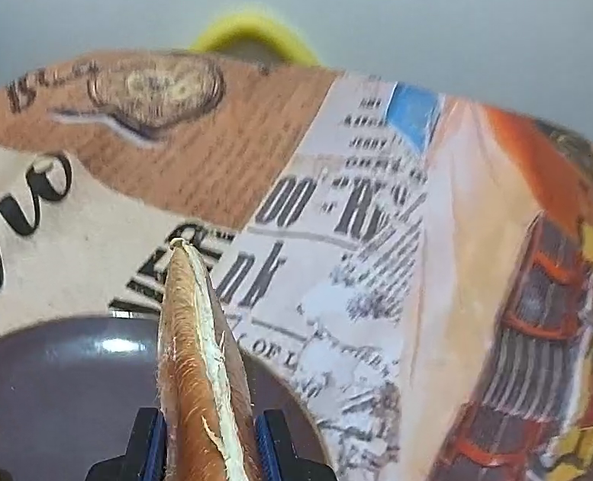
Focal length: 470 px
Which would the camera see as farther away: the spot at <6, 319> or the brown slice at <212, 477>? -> I think the spot at <6, 319>.
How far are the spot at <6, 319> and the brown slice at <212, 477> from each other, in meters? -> They're about 0.225 m apart.
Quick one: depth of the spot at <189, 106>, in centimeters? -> It's roughly 41.5 cm from the lens.
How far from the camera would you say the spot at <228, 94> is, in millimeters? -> Roughly 439 mm.
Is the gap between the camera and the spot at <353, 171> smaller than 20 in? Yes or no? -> yes
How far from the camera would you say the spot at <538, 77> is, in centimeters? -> Somewhere near 106.1 cm.
